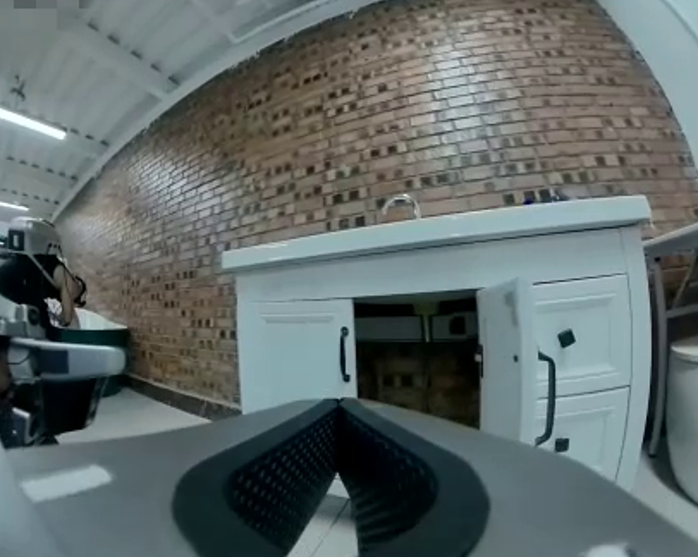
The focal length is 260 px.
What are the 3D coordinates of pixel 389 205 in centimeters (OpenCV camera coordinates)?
(16.7, -30.0, 103.9)

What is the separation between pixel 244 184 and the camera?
54.70 inches

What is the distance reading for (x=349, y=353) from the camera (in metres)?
0.569

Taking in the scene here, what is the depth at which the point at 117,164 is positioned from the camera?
7.657ft

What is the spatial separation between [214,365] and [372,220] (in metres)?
1.220

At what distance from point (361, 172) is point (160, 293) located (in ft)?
5.484

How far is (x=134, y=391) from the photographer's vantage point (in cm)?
176.5

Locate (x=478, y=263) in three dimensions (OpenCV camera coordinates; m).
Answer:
(0.258, -0.028, 0.487)

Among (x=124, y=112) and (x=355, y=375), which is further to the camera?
(x=124, y=112)

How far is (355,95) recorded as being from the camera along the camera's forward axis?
1.156 m

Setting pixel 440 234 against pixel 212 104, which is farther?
pixel 212 104

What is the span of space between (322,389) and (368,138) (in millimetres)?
1059

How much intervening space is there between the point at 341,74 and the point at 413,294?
1328 millimetres

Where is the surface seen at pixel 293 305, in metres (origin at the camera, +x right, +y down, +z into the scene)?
(-0.139, 0.067, 0.637)

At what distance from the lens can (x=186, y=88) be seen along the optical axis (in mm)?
1842

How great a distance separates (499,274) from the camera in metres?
0.470

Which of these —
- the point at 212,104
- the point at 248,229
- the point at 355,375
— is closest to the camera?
the point at 355,375

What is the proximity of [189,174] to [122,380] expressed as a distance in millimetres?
1942

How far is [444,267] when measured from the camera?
1.679 feet

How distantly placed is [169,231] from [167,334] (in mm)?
762

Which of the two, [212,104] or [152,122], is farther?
[152,122]

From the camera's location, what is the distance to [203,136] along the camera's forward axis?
1617mm

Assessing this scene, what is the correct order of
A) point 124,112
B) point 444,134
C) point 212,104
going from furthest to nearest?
point 124,112, point 212,104, point 444,134
